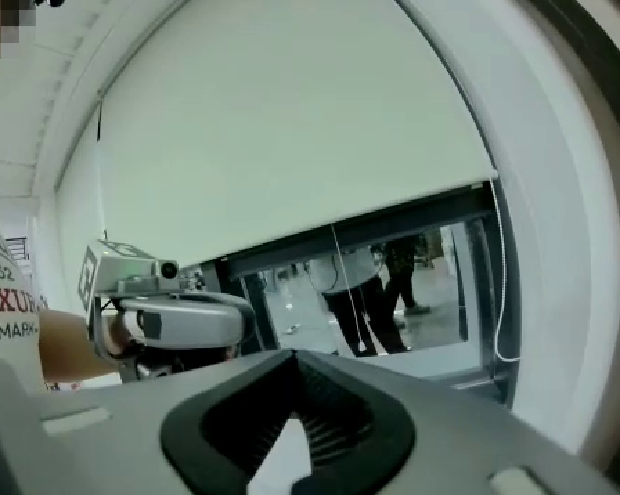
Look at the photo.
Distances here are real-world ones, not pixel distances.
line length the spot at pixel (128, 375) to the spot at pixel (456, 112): 0.784 meters
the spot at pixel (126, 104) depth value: 0.815 meters
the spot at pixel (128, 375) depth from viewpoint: 0.130 meters
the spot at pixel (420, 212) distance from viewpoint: 0.513 meters
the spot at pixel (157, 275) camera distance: 0.158 meters
